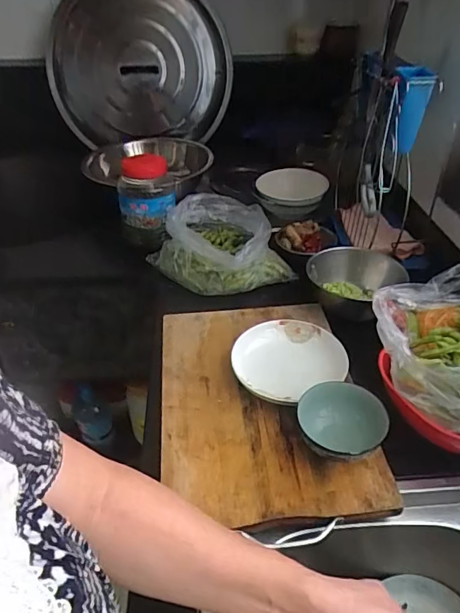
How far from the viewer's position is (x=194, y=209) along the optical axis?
0.98 meters

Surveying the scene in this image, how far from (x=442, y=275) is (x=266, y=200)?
1.644ft

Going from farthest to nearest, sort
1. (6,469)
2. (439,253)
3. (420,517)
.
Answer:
(439,253) → (420,517) → (6,469)

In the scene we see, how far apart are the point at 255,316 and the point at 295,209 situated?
13.82 inches

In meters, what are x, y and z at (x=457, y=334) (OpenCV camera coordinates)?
(0.306, 0.038, 0.623)

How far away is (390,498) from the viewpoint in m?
0.55

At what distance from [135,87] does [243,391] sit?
40.72 inches

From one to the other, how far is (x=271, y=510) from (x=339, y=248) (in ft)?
1.74

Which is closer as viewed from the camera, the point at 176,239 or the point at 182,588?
the point at 182,588

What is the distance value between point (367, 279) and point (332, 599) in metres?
0.61

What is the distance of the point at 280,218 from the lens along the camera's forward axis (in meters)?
1.10

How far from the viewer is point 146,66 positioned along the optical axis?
3.969 feet

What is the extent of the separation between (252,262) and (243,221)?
12.8 cm

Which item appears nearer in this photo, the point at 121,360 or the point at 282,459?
the point at 282,459

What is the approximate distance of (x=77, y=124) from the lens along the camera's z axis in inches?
50.74

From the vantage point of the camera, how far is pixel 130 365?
1.14 meters

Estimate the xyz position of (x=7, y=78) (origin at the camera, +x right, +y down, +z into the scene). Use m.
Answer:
(-0.604, -0.617, 1.255)

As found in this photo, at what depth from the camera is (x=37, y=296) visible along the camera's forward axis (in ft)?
3.49

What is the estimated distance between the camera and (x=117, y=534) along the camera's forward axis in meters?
0.37

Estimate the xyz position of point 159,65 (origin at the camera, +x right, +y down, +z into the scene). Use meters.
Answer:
(-0.180, -0.615, 1.182)

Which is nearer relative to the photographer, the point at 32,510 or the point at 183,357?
the point at 32,510

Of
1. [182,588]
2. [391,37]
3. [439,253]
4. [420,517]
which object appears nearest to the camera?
[182,588]

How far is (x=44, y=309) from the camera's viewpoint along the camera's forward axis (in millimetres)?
1079
